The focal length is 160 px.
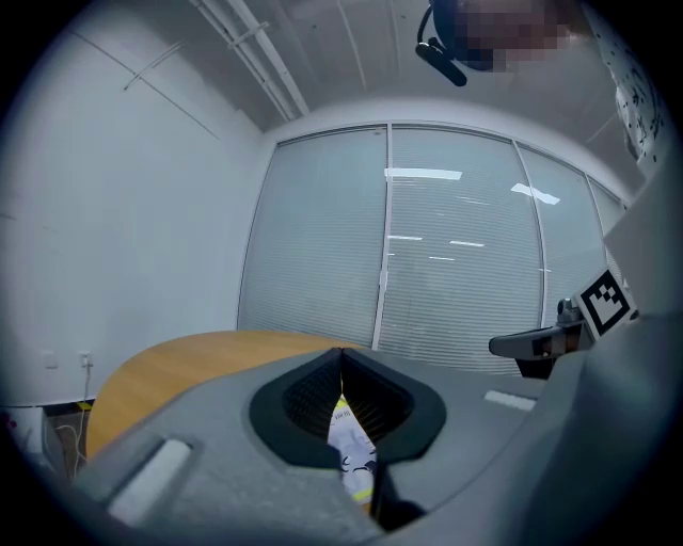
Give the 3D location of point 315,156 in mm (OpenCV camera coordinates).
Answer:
(-222, -992, 1214)

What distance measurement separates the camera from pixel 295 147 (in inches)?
51.43

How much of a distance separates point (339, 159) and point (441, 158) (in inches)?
30.44

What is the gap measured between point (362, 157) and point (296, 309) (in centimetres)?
123.8

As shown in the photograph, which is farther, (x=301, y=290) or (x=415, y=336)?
(x=301, y=290)

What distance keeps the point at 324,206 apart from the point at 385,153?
63.2 centimetres

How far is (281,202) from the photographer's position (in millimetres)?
1230

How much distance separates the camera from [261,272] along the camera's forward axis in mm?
1181

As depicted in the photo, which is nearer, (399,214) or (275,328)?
(399,214)

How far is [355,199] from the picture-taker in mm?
1050

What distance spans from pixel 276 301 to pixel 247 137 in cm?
175.0

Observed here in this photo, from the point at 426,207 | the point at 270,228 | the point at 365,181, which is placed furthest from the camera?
the point at 270,228

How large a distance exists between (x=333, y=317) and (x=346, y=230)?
56.2 cm

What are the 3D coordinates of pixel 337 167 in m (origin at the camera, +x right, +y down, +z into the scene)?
(-0.026, -0.801, 1.131)

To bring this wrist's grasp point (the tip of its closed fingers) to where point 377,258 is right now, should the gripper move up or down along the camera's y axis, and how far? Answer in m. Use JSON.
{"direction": "up", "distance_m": 0.125}

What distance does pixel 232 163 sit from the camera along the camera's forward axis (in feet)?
3.914

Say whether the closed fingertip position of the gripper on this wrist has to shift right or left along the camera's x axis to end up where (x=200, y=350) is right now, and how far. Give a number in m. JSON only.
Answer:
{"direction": "left", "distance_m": 0.531}

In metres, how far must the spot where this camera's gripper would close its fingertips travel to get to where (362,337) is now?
0.883

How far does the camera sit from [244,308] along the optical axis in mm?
1188

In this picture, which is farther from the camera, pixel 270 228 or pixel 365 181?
pixel 270 228

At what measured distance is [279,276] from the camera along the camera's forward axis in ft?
3.706

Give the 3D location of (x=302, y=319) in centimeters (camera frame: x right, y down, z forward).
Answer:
(-25.7, 32.8, 103.4)

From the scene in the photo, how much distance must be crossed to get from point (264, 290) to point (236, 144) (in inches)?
58.30

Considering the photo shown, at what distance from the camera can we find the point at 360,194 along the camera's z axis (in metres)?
1.047

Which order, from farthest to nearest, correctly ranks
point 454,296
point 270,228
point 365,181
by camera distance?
point 270,228
point 365,181
point 454,296

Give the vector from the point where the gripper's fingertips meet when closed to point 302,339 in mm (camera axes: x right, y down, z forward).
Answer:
(-217, 323, 711)

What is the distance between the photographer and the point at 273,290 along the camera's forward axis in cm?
112.9
